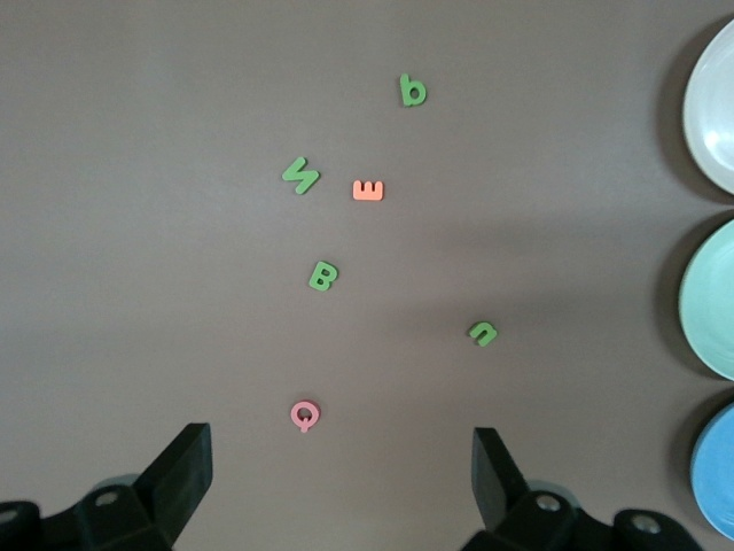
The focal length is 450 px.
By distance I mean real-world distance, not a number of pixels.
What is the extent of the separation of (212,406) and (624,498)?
513 millimetres

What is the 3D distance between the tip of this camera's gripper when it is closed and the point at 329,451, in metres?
0.403

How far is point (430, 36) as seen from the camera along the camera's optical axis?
468mm

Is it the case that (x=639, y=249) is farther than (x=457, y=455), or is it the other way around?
(x=457, y=455)

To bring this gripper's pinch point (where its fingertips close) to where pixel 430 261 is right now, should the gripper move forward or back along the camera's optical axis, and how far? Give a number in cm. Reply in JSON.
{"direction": "forward", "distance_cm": 33.8}

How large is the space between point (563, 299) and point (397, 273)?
0.192 metres

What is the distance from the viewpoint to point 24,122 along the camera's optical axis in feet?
1.606

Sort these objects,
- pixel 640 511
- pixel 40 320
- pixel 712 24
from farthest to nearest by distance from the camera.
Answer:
pixel 40 320 > pixel 712 24 > pixel 640 511

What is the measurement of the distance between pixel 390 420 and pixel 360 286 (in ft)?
0.544

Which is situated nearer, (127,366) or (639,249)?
(639,249)

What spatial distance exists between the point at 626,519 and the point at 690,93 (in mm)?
510

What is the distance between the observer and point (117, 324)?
52.1 centimetres

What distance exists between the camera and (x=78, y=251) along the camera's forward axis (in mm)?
510

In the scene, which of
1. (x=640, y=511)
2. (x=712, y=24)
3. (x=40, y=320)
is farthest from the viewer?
(x=40, y=320)

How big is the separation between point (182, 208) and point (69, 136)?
0.148 metres

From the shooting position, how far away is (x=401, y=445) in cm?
53.5

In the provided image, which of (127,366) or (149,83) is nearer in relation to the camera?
(149,83)

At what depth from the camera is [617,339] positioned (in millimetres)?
510

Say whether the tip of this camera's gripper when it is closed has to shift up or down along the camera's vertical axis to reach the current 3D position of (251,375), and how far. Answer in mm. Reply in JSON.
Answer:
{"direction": "down", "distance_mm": 51}

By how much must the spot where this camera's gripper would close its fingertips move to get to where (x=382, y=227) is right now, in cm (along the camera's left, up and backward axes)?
(-2.4, 12.1, -33.4)

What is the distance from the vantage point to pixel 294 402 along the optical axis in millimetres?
530

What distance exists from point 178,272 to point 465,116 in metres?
0.366

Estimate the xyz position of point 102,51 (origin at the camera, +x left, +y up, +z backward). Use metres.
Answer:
(0.290, 0.248, -0.477)

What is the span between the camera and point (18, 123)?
490mm

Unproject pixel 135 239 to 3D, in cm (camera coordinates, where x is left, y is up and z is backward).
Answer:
(26.9, 4.7, -50.6)

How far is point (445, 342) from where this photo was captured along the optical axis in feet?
1.690

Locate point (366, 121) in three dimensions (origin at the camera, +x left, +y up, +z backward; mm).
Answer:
(4, 173, -482)
